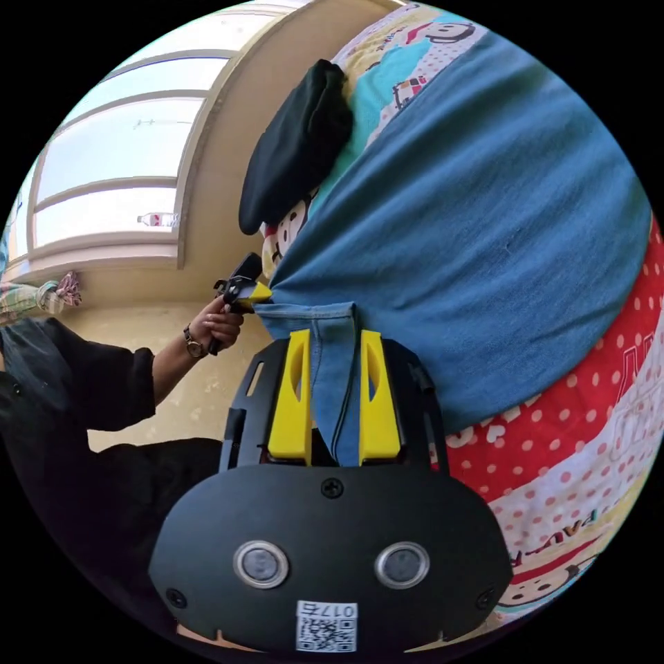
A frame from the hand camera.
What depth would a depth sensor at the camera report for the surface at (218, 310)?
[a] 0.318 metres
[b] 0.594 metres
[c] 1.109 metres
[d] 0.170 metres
[a] 0.318 metres
